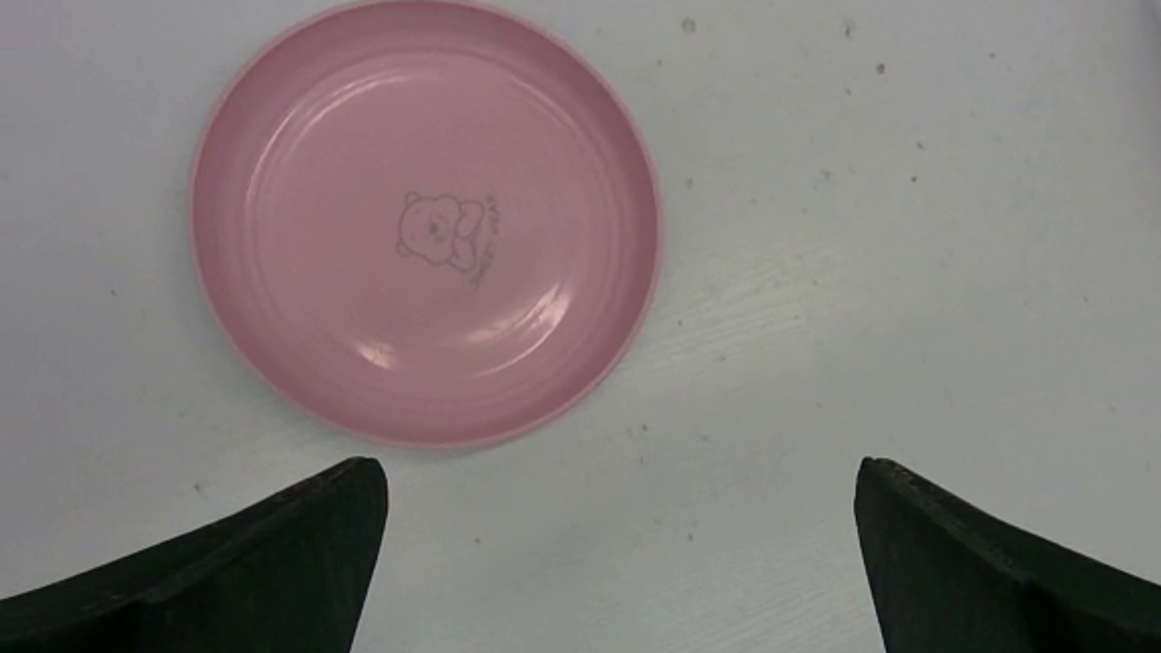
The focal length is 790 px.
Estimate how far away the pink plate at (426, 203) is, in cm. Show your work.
Actual span ≈ 20.1 cm
Edge pixels: (193, 222), (659, 222)
Span in the image = 659 − 193 = 466 px
Depth = focal length × actual span / span in the image = 790 × 20.1 / 466 = 34.1 cm
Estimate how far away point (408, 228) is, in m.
0.361
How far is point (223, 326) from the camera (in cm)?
32.1
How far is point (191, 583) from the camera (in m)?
0.087
